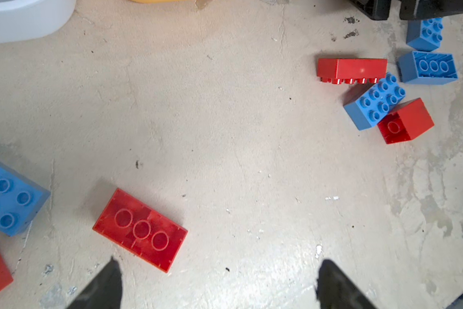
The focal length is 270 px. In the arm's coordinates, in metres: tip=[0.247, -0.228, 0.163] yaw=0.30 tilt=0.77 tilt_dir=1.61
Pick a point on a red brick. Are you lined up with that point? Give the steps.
Red brick: at (140, 231)
Spot straight below the gripper: (176, 231)
Error right in the image ≈ -0.027 m
Error up in the image ≈ 0.001 m
Image right, in the arm's axes = (cos(yaw), sin(yaw)) = (cos(0.30), sin(0.30)) = (0.955, 0.296)
Image up, in the arm's axes = (-sin(yaw), cos(yaw)) = (-0.296, 0.955)
Move = error right * image right + error up * image up = -0.027 * (0.955, 0.296) + 0.001 * (-0.296, 0.955) = (-0.026, -0.007) m
New position = tip + move = (0.247, -0.228) + (-0.026, -0.007) = (0.221, -0.235) m
Length of the move = sqrt((-0.026)^2 + (-0.007)^2) = 0.027 m
Lined up (within 0.02 m)? 0.027 >= 0.02, so no
